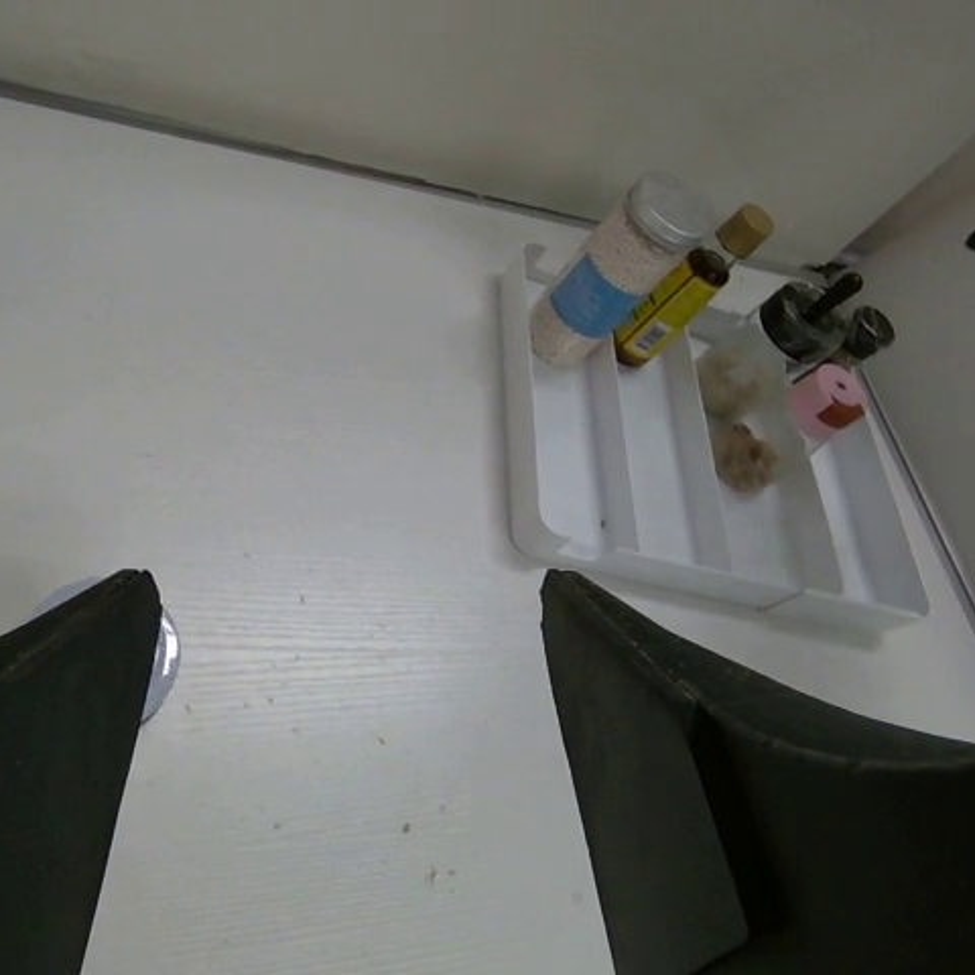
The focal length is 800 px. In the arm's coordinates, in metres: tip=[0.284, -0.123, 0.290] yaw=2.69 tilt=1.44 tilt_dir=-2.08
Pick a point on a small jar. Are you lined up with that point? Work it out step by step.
Small jar: pixel (655, 224)
Where the gripper would land, going straight down: (145, 817)
Offset right in the picture ≈ 0.250 m
Offset up in the picture ≈ 0.347 m
Picture right, in the arm's axes = (cos(yaw), sin(yaw)) = (cos(2.69), sin(2.69)) = (-0.900, 0.436)
Picture up, in the arm's axes = (-sin(yaw), cos(yaw)) = (-0.436, -0.900)
Move = offset right · picture right + offset up · picture up = 0.250 · (-0.900, 0.436) + 0.347 · (-0.436, -0.900) = (-0.376, -0.203) m
Goal = tip + move = (0.284, -0.123) + (-0.376, -0.203) = (-0.092, -0.326) m
Length of the move = √((-0.376)² + (-0.203)²) = 0.427 m
Lined up (within 0.02 m)? 0.427 ≥ 0.02, so no
